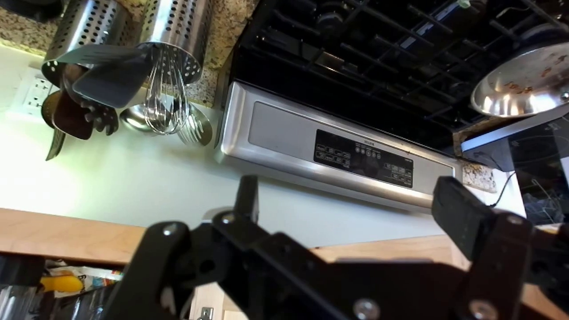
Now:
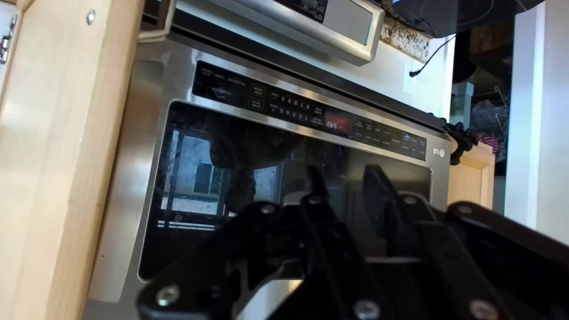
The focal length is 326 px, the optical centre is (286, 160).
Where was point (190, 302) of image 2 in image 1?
on the gripper
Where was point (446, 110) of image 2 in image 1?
hidden
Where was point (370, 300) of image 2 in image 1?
on the gripper
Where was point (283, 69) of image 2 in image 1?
hidden
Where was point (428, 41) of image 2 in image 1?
[492, 171]
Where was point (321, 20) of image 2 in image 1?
[410, 185]
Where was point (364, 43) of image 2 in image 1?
hidden
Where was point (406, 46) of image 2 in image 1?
[475, 181]
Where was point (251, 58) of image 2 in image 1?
hidden
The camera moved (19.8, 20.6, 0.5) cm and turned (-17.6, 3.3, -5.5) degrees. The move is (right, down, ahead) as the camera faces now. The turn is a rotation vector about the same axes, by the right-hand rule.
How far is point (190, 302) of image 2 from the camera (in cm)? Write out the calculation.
Same point in image 1: it moves with the camera, so can't triangulate
Depth by eye ~ 8.0 cm
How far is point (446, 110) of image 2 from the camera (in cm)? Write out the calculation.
Same point in image 1: hidden, so can't triangulate
Depth by eye ~ 144.7 cm
